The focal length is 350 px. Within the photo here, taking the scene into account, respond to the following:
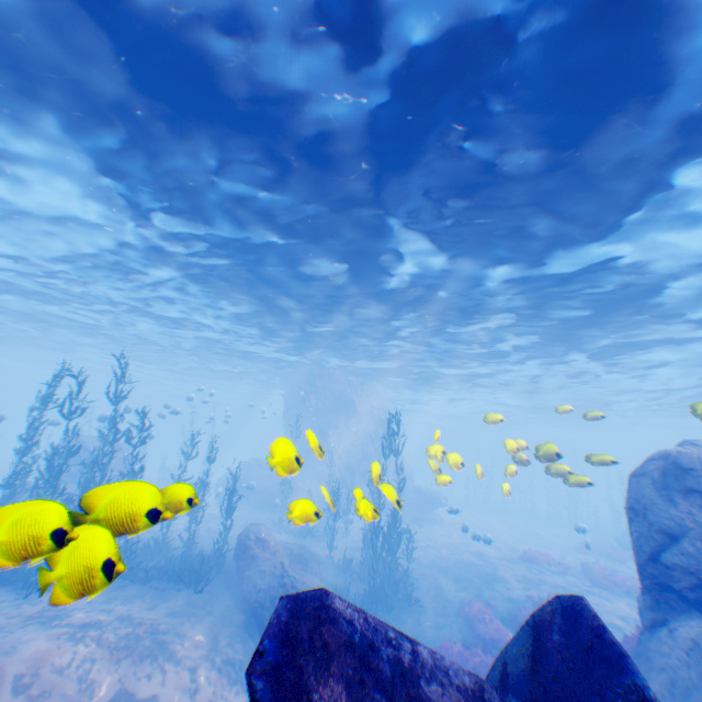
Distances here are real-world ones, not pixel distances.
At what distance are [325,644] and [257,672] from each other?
1.45 ft

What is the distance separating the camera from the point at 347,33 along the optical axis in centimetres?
643

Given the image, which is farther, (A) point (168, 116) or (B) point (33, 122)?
(B) point (33, 122)

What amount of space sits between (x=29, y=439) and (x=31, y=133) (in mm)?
10447

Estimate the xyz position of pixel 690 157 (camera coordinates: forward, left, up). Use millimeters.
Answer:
(8094, -7828, 4464)

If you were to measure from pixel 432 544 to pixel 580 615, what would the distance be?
2327 cm

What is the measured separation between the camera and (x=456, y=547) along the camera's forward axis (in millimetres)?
23453

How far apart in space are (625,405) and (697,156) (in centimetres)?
3480

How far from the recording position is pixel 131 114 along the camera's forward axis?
859 cm

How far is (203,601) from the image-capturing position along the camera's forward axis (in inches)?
483

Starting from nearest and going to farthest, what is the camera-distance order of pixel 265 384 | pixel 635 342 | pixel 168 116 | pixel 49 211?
pixel 168 116, pixel 49 211, pixel 635 342, pixel 265 384

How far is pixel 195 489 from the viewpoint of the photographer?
658 inches

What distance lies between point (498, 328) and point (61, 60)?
62.9ft

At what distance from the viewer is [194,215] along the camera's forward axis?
12.3 meters

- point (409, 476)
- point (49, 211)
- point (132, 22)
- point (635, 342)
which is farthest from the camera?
point (409, 476)

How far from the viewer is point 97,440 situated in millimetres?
23109

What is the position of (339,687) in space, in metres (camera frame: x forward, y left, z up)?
(1.92, 0.06, -1.84)

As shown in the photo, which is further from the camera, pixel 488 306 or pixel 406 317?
pixel 406 317

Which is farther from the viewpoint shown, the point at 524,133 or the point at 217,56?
the point at 524,133

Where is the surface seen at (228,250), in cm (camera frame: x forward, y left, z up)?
(1435, 500, 410)

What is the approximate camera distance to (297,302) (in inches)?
738

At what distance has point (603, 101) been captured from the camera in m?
7.10

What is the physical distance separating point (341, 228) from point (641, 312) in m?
13.9
